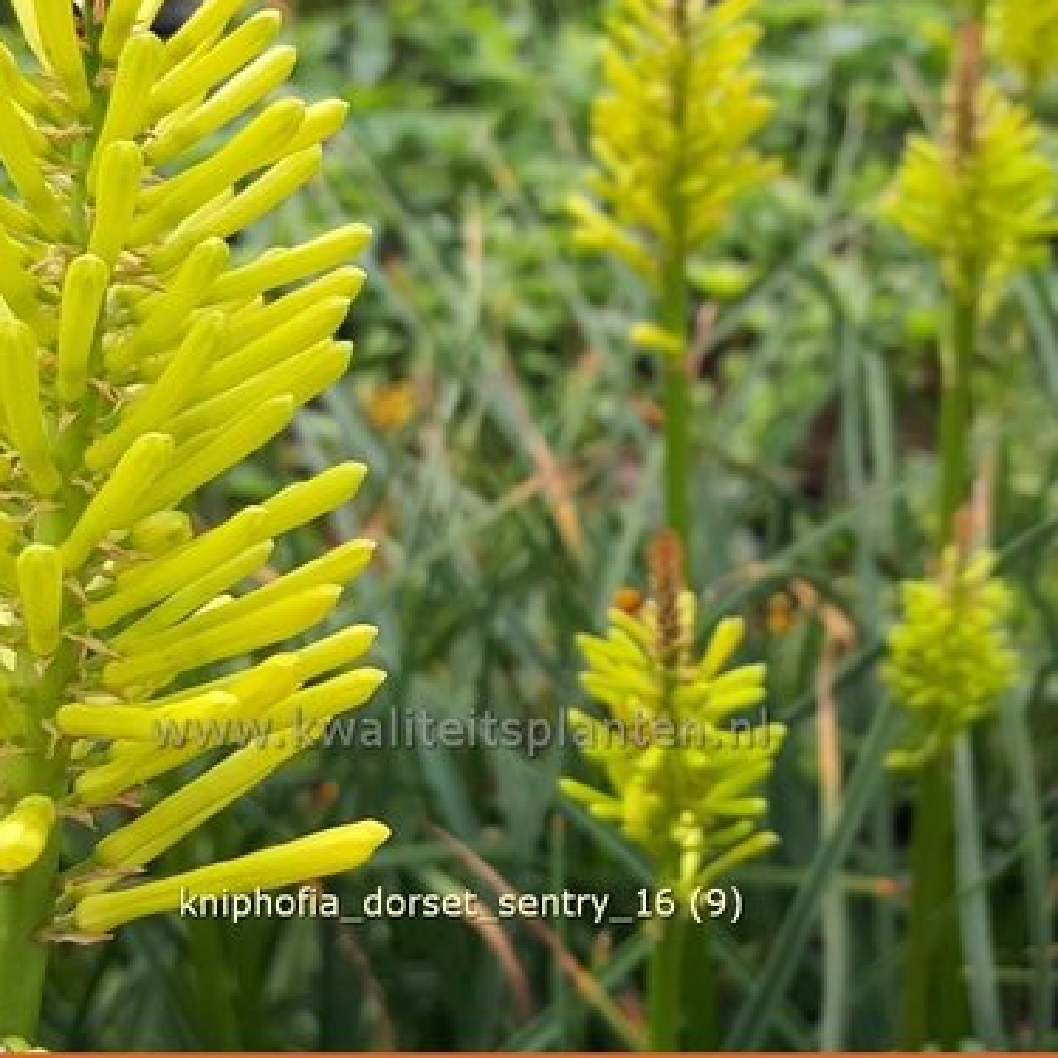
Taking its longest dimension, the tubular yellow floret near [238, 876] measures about 3.4cm.
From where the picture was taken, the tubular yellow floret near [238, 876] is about 34.5cm away.
